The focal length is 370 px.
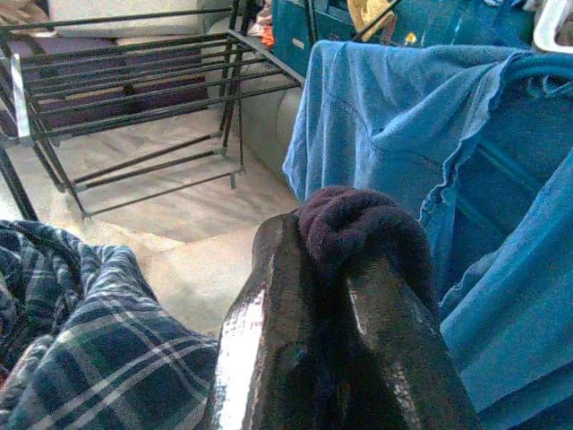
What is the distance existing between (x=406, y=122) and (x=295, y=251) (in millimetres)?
222

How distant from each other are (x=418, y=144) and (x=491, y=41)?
46.2 cm

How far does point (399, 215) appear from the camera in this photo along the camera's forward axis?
77 millimetres

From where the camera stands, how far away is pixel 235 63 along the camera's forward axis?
0.95 meters

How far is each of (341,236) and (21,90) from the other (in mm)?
779

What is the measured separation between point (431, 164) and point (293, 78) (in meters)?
0.56

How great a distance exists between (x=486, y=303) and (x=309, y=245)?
0.687 feet

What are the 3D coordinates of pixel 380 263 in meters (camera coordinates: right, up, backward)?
(0.016, -0.009, -0.067)

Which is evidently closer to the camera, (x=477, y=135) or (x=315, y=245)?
(x=315, y=245)

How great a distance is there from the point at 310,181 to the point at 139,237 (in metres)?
0.80

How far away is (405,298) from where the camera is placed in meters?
0.06

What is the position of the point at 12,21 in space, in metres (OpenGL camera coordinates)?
(-1.051, 0.721, -1.364)

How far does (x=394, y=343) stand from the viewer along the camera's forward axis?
5.7 cm

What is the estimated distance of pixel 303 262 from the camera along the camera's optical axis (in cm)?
6.9

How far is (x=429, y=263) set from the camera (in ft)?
0.26

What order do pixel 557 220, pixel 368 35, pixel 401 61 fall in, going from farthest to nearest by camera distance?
pixel 368 35
pixel 401 61
pixel 557 220

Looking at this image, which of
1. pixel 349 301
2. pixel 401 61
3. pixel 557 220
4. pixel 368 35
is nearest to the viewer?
pixel 349 301

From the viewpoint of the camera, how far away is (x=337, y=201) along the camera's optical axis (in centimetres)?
7.4

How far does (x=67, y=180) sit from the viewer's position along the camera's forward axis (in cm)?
106.4

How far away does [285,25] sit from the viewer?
3.024 feet

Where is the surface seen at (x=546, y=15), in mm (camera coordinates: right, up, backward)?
(411, 322, -593)

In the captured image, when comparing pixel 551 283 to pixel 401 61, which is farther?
pixel 401 61
